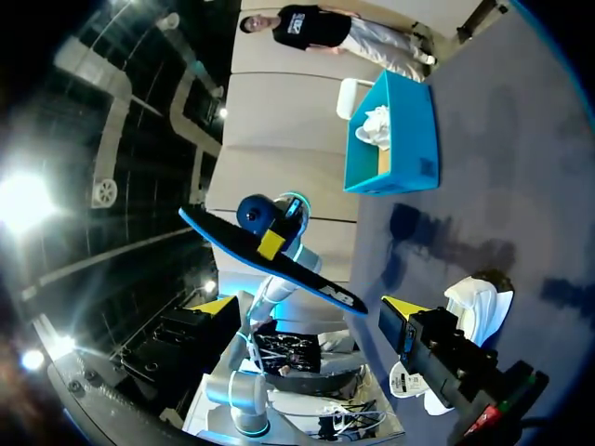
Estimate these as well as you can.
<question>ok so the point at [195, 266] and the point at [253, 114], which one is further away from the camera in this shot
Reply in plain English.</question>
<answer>The point at [195, 266] is more distant.</answer>
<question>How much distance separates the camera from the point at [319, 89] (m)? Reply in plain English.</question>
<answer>1.56 m, roughly.</answer>
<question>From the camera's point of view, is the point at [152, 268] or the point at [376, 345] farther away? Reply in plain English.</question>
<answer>Farther: the point at [152, 268]</answer>
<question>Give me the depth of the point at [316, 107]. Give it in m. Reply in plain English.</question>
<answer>The depth is 1.64 m.</answer>
